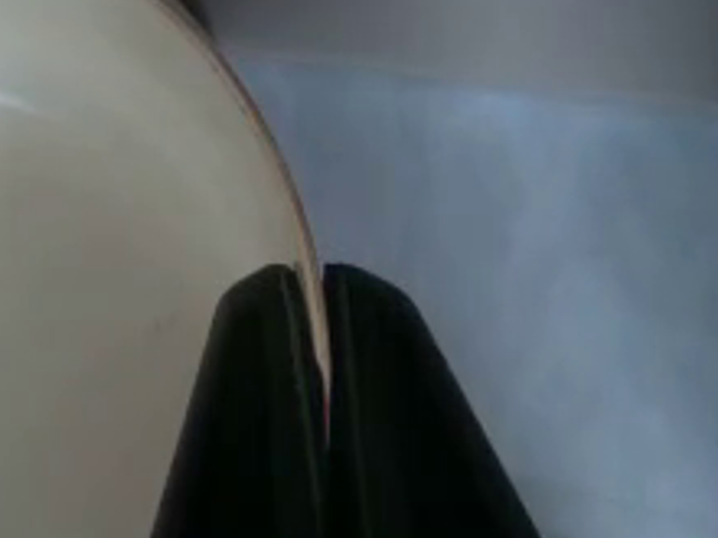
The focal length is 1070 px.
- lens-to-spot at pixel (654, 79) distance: 25.7 in.
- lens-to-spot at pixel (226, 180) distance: 5.6 in.
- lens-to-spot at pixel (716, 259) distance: 29.7 in.
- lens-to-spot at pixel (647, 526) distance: 29.1 in.
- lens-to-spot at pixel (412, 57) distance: 26.6 in.
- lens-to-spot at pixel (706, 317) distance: 29.6 in.
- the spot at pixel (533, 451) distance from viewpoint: 30.0 in.
